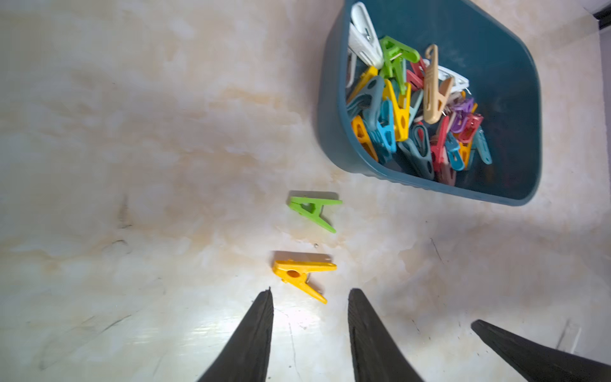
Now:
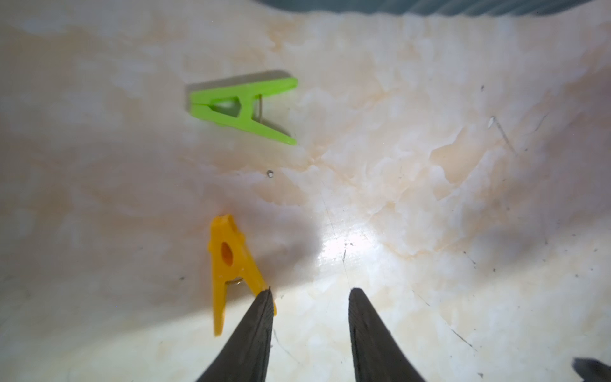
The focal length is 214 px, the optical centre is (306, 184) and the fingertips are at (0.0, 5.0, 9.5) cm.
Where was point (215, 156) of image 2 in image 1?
[292, 229]
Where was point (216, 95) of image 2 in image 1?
[305, 200]
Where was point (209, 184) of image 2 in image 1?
[284, 244]
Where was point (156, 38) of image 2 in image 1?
[282, 165]
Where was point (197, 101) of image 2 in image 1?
[295, 201]
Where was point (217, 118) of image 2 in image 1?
[301, 211]
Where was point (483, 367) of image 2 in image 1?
out of view
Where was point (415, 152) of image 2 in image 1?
[391, 249]
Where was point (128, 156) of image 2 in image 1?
[249, 219]
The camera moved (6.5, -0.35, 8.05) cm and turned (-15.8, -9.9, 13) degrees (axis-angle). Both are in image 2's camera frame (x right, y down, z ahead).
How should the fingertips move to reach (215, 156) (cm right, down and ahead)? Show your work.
Same point in image 1: (292, 229)
Lens distortion: small
Corrected for the turn = (292, 229) rotated by (15.8, 9.9, -13) degrees = (333, 168)
Disparity in x = 333 - 215 = 118 px
Pixels from centre = 333 - 306 = 27 px
Depth = (focal length * move right - pixels from centre * move ahead) / disparity = (214 * 6.5 - 27 * 8.05) / 118 = (1391 - 217.35) / 118 = 1173.65 / 118 = 9.9 cm
Right of the camera = (x - centre x) * depth / focal length = (215 - 306) * 9.9 / 214 = -4.2 cm
Down from the camera = (y - centre y) * depth / focal length = (156 - 184) * 9.9 / 214 = -1.3 cm
From the fingertips = (right, down, depth) - fingertips = (-4.2, -1.3, 9.9) - (0.0, 5.0, 9.5) = (-4.2, -6.3, 0.4) cm
Is that point where the fingertips would close? no
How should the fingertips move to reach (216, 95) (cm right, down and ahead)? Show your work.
Same point in image 1: (305, 200)
Lens distortion: small
Corrected for the turn = (305, 200) rotated by (15.8, 9.9, -13) degrees = (339, 136)
Disparity in x = 339 - 216 = 123 px
Pixels from centre = 339 - 306 = 33 px
Depth = (focal length * move right - pixels from centre * move ahead) / disparity = (214 * 6.5 - 33 * 8.05) / 123 = (1391 - 265.65) / 123 = 1125.35 / 123 = 9.1 cm
Right of the camera: about -3.8 cm
Down from the camera: about -3.6 cm
From the fingertips = (right, down, depth) - fingertips = (-3.8, -3.6, 9.1) - (0.0, 5.0, 9.5) = (-3.8, -8.6, -0.4) cm
Is that point where the fingertips would close? no
